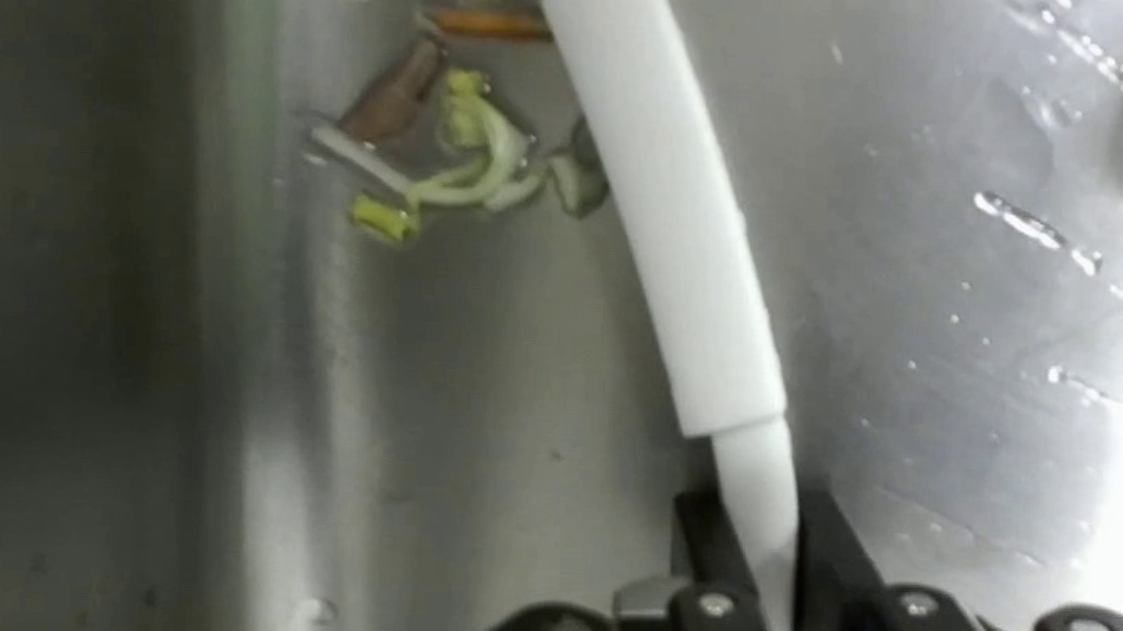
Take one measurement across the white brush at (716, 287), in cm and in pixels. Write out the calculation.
Physical size ≈ 1.7 cm
Edges: (650, 310), (756, 274)
Apparent size = √((756 - 650)² + (310 - 274)²) = 112 px
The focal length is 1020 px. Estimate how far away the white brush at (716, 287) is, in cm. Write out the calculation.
Distance = focal length · physical size / apparent size = 1020 · 1.7 / 112 = 15.5 cm
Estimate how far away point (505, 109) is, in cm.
16.6
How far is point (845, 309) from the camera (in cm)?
16.4
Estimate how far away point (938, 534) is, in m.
0.171
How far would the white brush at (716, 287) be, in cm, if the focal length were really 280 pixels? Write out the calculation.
Distance = focal length · physical size / apparent size = 280 · 1.7 / 112 = 4.2 cm
